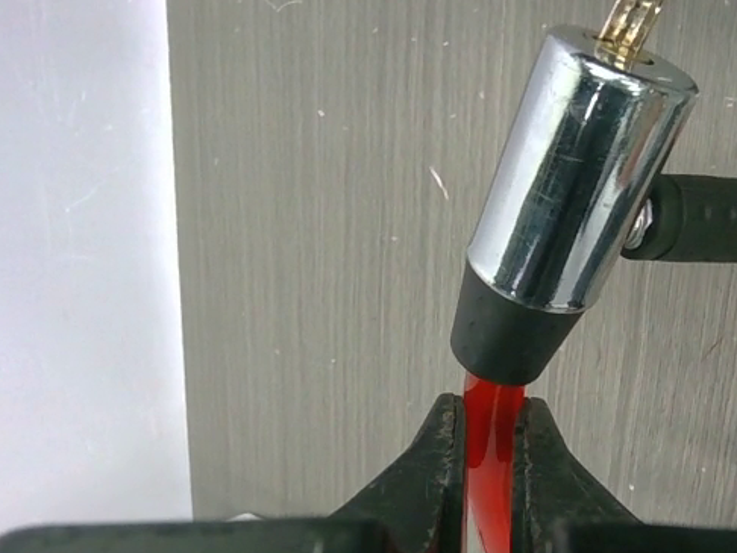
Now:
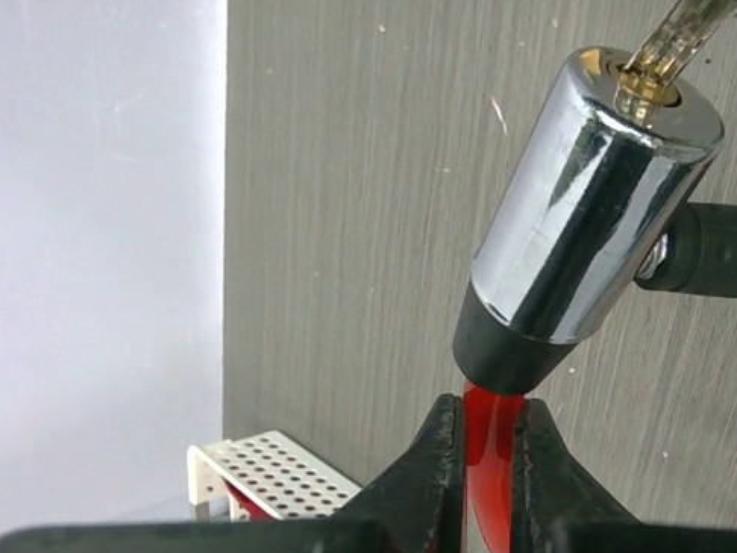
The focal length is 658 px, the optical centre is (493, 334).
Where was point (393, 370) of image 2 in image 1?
[361, 437]
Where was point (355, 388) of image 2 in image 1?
[325, 460]
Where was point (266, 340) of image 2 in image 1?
[231, 422]
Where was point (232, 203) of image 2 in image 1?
[188, 291]
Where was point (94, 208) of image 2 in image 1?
[49, 308]
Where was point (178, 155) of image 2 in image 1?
[130, 249]
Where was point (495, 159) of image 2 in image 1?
[439, 224]
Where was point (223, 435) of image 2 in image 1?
hidden
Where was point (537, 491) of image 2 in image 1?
on the gripper
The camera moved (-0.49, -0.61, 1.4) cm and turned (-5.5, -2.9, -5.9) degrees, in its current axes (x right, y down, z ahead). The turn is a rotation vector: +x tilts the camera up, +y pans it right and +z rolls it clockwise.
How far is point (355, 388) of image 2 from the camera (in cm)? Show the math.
Match in image 1: (325, 460)
Lens distortion: small
Corrected for the turn = (325, 460) rotated by (5.5, 2.9, 5.9) degrees = (353, 379)
Disparity in y = 379 - 388 = -9 px, too small to triangulate
Depth ≈ 54.3 cm
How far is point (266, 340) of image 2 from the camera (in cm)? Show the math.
Match in image 1: (231, 422)
Lens distortion: small
Corrected for the turn = (231, 422) rotated by (5.5, 2.9, 5.9) degrees = (266, 332)
Disparity in y = 332 - 340 = -8 px, too small to triangulate
Depth ≈ 62.4 cm
